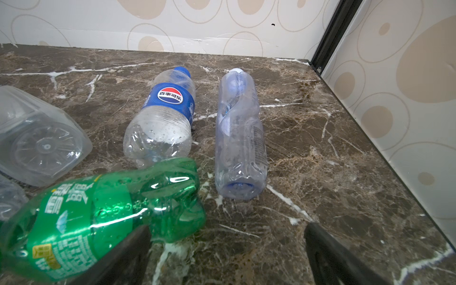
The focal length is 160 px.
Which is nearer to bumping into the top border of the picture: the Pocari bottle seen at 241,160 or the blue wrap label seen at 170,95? the blue wrap label
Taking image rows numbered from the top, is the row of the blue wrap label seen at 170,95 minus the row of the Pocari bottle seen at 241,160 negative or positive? negative
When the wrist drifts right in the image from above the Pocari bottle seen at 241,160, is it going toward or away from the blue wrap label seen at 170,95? away from
